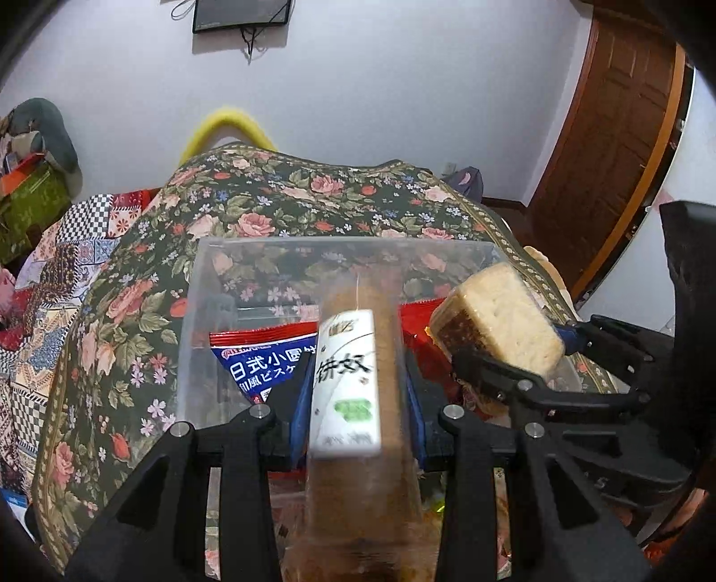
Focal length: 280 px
Question: Does the surface at (229, 249) appear deeper in the image than the floral cloth at (278, 206)?
(A) Yes
(B) No
Answer: B

Question: Taking the brown biscuit roll at (358, 381) as the closer one, how much farther is the cracker block at (501, 318)?
(A) 4.4 cm
(B) 6.6 cm
(C) 10.0 cm
Answer: A

Question: Is the surface at (292, 74) farther from the camera than the surface at (317, 185), or is it the other way around?
(A) the surface at (292, 74)
(B) the surface at (317, 185)
Answer: A

Question: How distant is the blue biscuit bag at (264, 363) from the surface at (189, 233)?
(A) 47.2 cm
(B) 22.9 cm
Answer: B

Question: Estimate the true distance between the brown biscuit roll at (358, 381) and the floral cloth at (278, 206).
(A) 31.4 cm
(B) 62.0 cm
Answer: A

Question: What is the true 3D distance from the surface at (229, 249) to the cracker block at (501, 318)?
(A) 31.2 cm
(B) 17.2 cm
(C) 9.5 cm
(D) 56.5 cm
Answer: B

